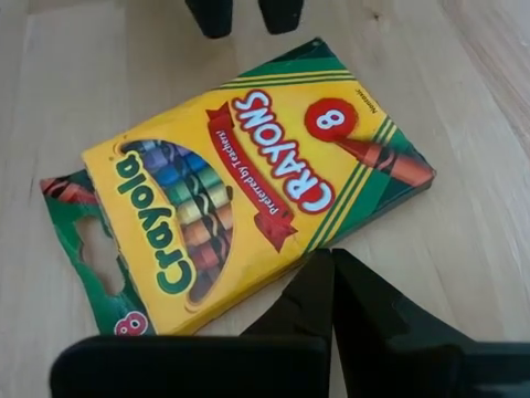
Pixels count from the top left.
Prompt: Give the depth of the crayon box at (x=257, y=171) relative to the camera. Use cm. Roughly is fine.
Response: 12 cm

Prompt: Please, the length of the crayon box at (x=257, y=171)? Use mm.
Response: 123 mm

